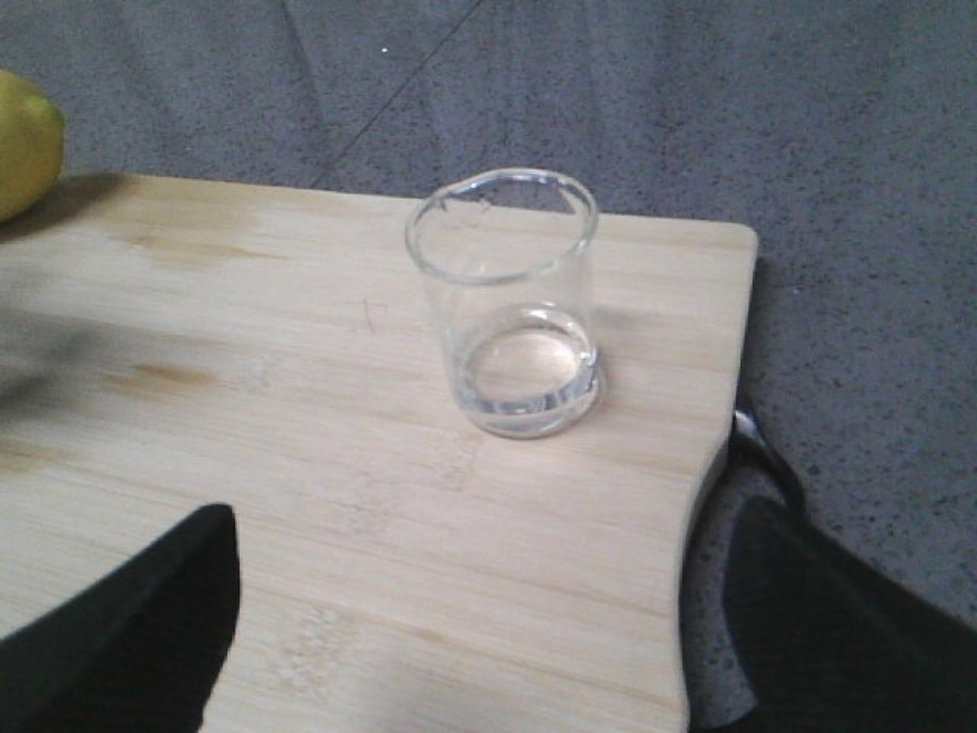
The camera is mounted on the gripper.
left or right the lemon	Left.
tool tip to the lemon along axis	9.1 inches.
